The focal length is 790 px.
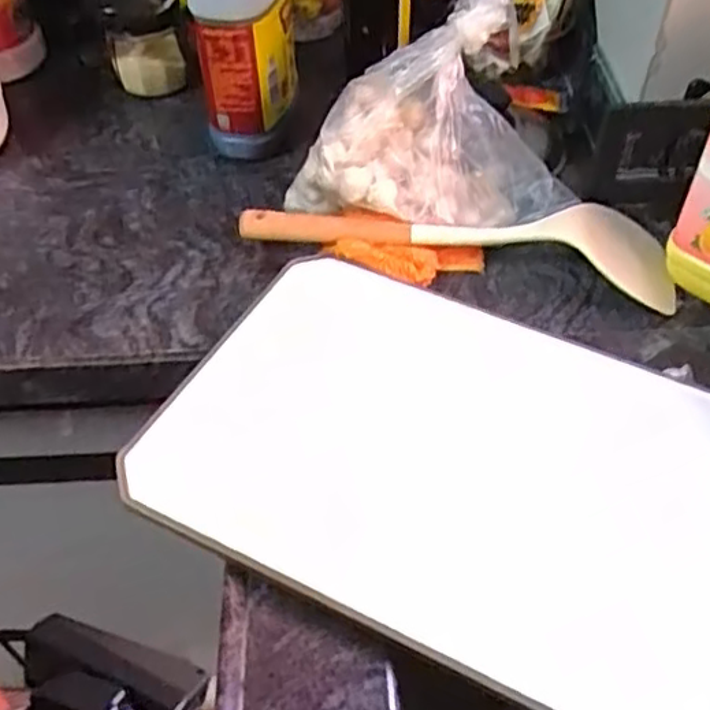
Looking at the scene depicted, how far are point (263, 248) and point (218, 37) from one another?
183mm

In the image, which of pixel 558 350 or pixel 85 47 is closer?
pixel 558 350

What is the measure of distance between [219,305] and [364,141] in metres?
0.175

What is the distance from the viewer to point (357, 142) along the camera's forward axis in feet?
2.042

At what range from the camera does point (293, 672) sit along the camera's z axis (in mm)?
440

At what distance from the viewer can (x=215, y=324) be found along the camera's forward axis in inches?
24.75

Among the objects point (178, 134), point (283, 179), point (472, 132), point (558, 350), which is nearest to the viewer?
point (558, 350)

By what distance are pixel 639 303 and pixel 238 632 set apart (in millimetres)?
387

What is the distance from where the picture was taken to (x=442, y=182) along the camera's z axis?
2.142 feet

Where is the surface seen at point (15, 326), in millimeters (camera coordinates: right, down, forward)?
(-269, -23, 633)

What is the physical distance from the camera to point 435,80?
2.029ft

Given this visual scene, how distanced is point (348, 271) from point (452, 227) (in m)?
0.093

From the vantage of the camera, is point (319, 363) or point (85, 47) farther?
point (85, 47)

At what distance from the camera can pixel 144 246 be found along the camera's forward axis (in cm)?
69.4

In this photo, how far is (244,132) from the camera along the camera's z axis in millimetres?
762

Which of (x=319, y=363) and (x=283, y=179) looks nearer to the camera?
(x=319, y=363)

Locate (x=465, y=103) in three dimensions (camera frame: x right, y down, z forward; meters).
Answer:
(0.090, -0.205, 0.640)

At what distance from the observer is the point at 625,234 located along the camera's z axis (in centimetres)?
62.0

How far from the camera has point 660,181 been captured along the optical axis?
26.30 inches

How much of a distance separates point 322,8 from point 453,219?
1.304ft

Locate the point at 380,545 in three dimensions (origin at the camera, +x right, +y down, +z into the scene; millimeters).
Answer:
(21, 155, 637)

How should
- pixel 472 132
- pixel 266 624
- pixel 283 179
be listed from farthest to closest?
pixel 283 179 → pixel 472 132 → pixel 266 624

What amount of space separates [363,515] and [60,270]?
32.9 cm
